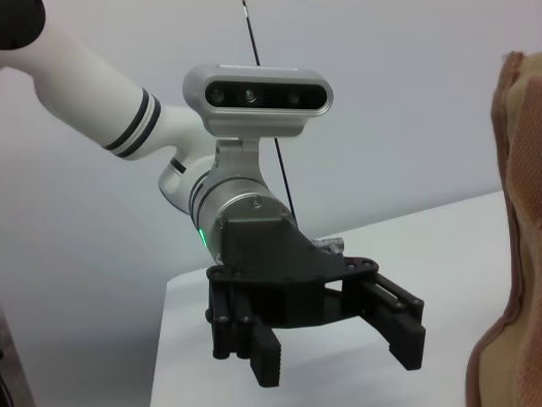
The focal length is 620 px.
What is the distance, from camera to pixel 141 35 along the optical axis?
2.706 ft

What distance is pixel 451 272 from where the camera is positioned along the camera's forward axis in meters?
0.640

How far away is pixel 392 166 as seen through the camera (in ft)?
2.882

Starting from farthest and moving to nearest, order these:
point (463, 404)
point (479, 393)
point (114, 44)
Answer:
1. point (114, 44)
2. point (463, 404)
3. point (479, 393)

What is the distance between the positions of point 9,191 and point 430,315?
574 mm

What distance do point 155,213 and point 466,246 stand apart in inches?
16.11

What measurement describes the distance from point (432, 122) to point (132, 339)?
0.520 meters

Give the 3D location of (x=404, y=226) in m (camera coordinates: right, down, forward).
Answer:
(0.178, 0.030, 0.830)

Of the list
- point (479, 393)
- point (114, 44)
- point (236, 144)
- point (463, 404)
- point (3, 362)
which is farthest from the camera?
point (3, 362)

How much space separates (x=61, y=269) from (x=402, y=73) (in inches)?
21.16

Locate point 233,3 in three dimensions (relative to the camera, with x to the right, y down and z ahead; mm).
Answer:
(-49, -262, 825)

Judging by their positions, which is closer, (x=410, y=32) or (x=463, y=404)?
(x=463, y=404)

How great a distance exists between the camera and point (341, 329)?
1.886 feet

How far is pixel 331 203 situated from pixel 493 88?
27.3 cm

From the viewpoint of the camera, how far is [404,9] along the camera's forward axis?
83.9cm

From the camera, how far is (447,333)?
20.42 inches

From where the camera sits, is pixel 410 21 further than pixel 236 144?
Yes

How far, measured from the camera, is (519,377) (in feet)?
0.840

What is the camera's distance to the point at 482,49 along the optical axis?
33.66 inches

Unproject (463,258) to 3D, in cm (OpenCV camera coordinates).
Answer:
(20.7, 5.9, 67.0)

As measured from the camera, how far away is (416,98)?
33.94 inches

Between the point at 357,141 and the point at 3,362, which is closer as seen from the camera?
the point at 357,141

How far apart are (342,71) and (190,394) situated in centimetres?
49.7
